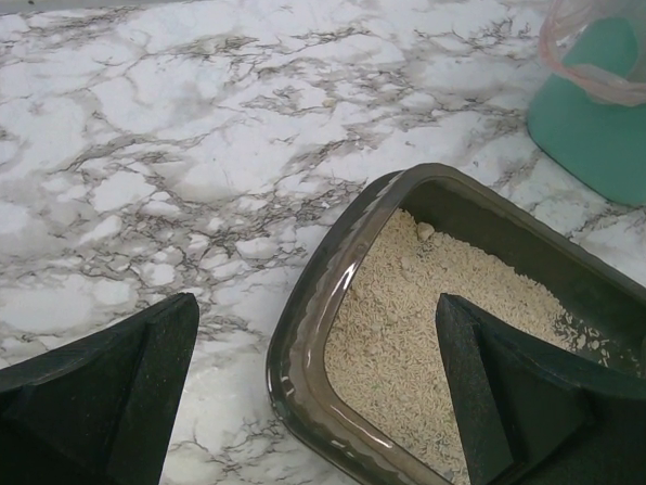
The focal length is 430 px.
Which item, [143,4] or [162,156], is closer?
[162,156]

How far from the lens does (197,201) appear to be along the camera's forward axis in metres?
0.426

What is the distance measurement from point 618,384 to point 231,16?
57.1cm

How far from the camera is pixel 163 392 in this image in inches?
4.70

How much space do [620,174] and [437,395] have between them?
31.1 centimetres

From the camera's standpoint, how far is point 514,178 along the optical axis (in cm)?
48.1

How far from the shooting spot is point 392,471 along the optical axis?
0.871 ft

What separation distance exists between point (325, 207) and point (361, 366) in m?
0.162

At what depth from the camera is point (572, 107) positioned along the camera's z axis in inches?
17.07

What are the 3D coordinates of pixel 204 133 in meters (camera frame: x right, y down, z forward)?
(-0.126, -0.115, 0.457)

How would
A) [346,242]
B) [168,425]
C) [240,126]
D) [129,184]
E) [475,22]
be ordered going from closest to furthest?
[168,425] → [346,242] → [129,184] → [240,126] → [475,22]

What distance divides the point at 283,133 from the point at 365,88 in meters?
0.121

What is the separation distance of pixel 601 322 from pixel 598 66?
0.795 feet

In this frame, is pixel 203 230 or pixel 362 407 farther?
pixel 203 230

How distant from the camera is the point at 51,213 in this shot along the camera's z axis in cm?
40.5

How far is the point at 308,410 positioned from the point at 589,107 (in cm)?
39.6

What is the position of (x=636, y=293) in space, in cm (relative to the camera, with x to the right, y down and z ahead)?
(26.7, 4.3, 34.9)

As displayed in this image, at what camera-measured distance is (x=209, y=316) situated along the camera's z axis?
38.4 cm

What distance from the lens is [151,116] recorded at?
45.8 centimetres

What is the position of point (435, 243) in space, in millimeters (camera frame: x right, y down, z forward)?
(114, 1, 429)

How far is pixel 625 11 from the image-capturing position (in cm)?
33.7

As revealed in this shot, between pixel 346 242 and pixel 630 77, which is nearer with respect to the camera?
pixel 346 242

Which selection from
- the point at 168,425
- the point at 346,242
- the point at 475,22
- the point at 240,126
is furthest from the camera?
the point at 475,22
